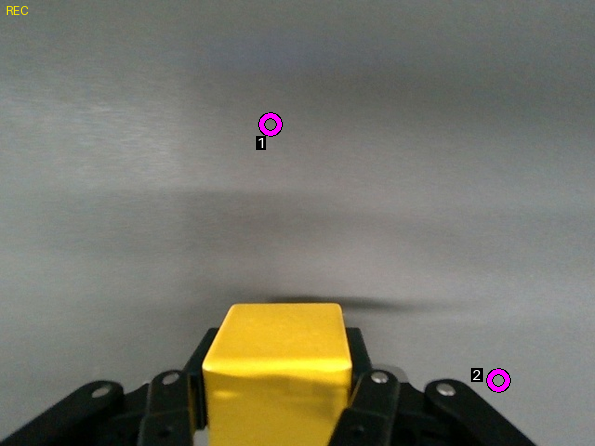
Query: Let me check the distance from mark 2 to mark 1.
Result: 0.180 m
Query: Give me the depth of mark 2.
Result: 0.191 m
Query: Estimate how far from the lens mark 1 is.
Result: 0.171 m
